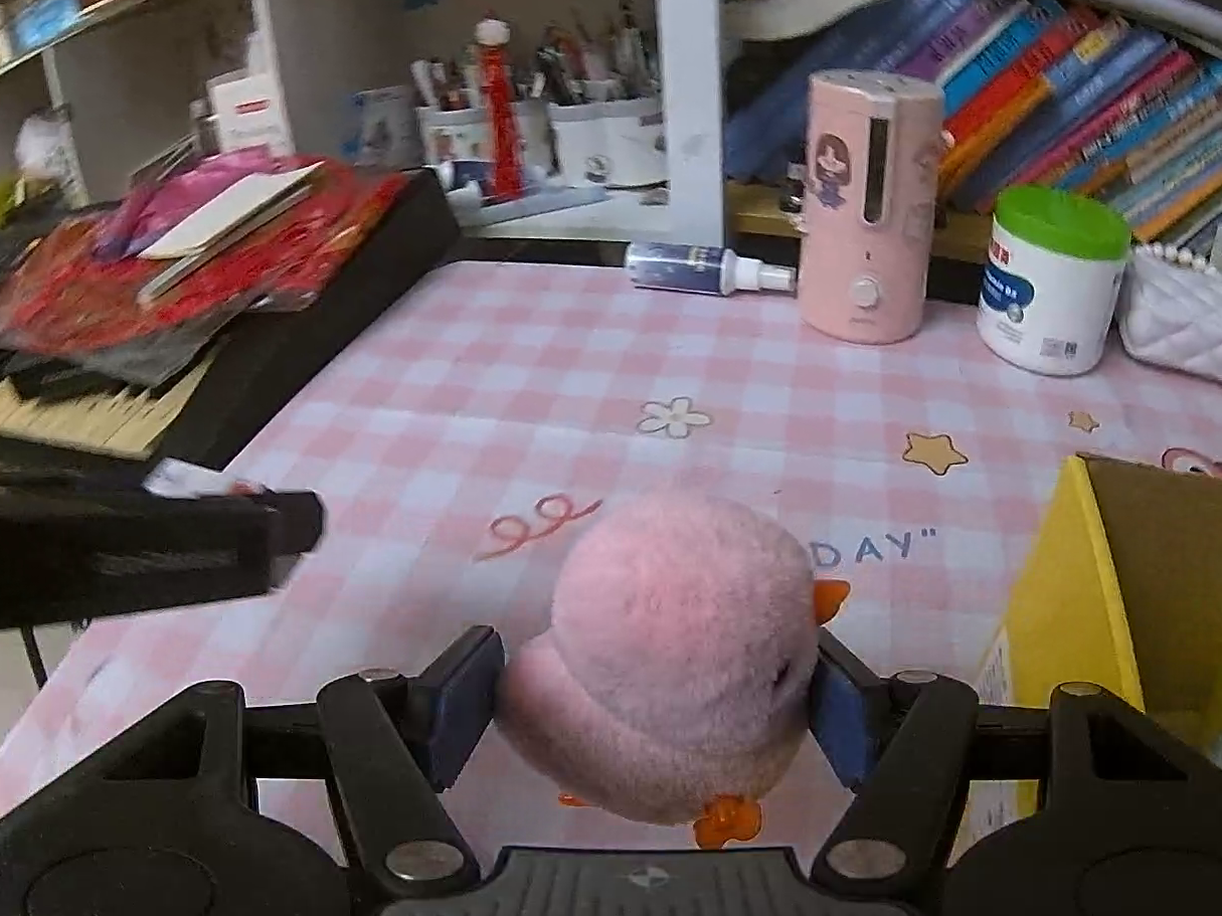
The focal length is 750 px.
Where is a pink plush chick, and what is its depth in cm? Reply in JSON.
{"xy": [672, 652], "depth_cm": 11.6}
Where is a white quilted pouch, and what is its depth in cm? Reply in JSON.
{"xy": [1200, 320], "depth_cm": 39.2}
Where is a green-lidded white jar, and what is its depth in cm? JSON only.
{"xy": [1054, 280], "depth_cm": 39.0}
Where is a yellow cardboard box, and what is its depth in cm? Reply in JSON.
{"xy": [1064, 591], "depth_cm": 17.5}
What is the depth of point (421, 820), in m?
0.062
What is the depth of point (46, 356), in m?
0.421
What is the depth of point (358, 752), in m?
0.074
